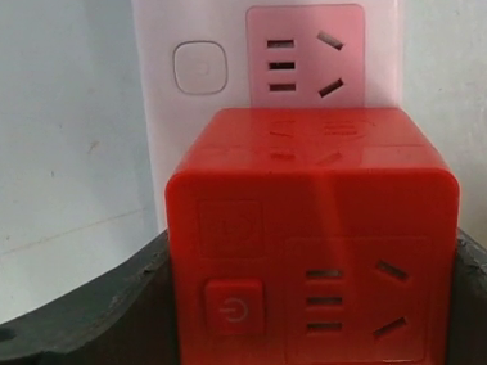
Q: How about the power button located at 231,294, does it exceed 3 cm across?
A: no
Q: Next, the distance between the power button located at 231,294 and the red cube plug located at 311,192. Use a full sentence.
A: Measured point to point, the power button located at 231,294 and the red cube plug located at 311,192 are 2.6 cm apart.
